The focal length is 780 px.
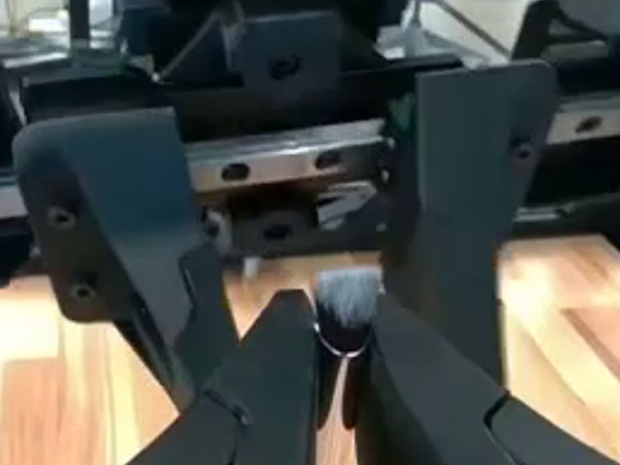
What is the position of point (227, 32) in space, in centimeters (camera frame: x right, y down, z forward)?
(-1.6, -4.0, 15.3)

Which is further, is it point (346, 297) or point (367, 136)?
point (367, 136)

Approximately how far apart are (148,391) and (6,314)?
0.402 ft

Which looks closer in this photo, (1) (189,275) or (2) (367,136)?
(1) (189,275)

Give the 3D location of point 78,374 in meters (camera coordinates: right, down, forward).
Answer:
(-0.143, 0.088, 0.477)

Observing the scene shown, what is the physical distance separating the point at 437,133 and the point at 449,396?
78 millimetres

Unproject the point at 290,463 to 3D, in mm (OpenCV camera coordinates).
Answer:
(-2, 18, 63)

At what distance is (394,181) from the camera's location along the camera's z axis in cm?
16.1

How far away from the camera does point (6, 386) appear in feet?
1.51

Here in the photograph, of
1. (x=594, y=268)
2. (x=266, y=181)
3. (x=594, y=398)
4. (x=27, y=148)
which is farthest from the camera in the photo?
(x=594, y=268)

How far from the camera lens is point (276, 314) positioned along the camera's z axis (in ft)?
0.32

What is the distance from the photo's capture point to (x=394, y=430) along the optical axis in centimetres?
7.7

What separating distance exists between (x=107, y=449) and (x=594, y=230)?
1.477 ft

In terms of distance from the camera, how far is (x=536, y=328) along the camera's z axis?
562mm

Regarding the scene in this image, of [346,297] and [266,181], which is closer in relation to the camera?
[346,297]

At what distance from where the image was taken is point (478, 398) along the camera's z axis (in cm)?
7.5

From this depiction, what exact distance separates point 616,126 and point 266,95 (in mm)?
82

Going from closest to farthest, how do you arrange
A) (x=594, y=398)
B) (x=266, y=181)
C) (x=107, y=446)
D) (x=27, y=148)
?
(x=27, y=148)
(x=266, y=181)
(x=107, y=446)
(x=594, y=398)

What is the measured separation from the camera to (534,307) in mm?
585

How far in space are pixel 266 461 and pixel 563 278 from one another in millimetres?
592

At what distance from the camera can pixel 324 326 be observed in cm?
9.4

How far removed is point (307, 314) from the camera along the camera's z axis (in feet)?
0.32

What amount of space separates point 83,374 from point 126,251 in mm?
370
